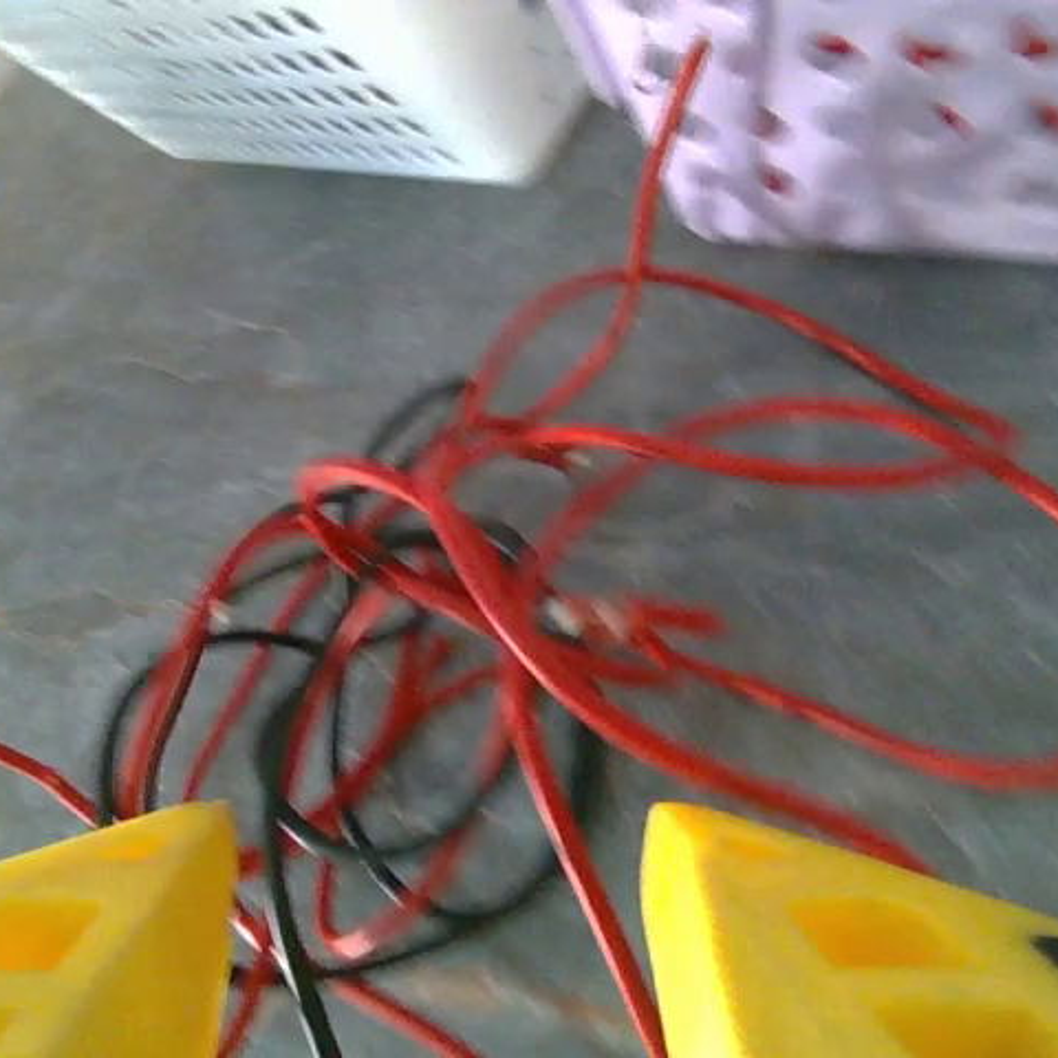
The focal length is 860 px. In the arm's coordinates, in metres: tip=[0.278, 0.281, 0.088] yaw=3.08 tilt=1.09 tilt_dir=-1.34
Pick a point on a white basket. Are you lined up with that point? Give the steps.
White basket: pixel (457, 89)
Spot straight below the gripper: (619, 913)
Gap right in the picture ~ -0.005 m
Gap up in the picture ~ 0.176 m
Picture right, in the arm's axes = (cos(yaw), sin(yaw)) = (cos(3.08), sin(3.08)) = (-0.998, 0.062)
Picture up, in the arm's axes = (-sin(yaw), cos(yaw)) = (-0.062, -0.998)
Move = gap right * picture right + gap up * picture up = -0.005 * (-0.998, 0.062) + 0.176 * (-0.062, -0.998) = (-0.006, -0.176) m
Goal = tip + move = (0.278, 0.281) + (-0.006, -0.176) = (0.272, 0.105) m
Length of the move = sqrt((-0.006)**2 + (-0.176)**2) = 0.176 m
Lined up (within 0.02 m)? 0.176 >= 0.02, so no
